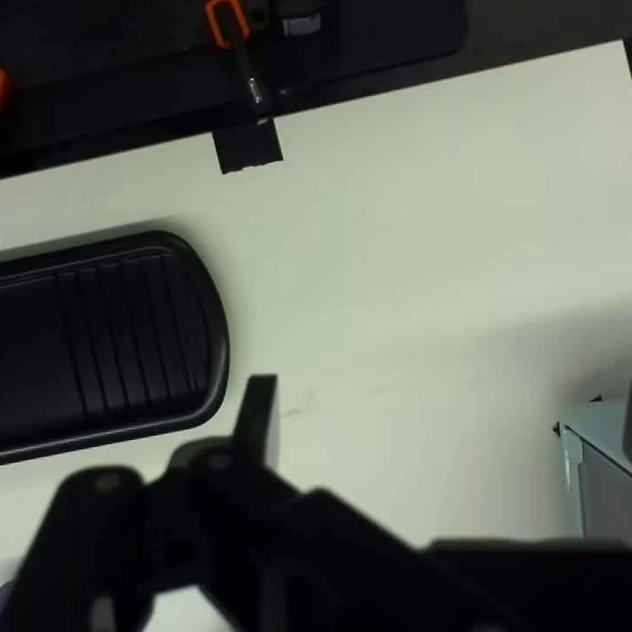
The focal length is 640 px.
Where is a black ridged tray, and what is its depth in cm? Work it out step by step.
Pixel: (61, 351)
Opposite edges: (43, 253), (83, 447)
Span in the image = √((83 − 43)² + (447 − 253)²) = 198 px
True span ≈ 15.6 cm
Depth = focal length × true span / span in the image = 640 × 15.6 / 198 = 50.4 cm
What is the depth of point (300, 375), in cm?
51.6
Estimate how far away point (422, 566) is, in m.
0.08
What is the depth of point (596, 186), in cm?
49.7
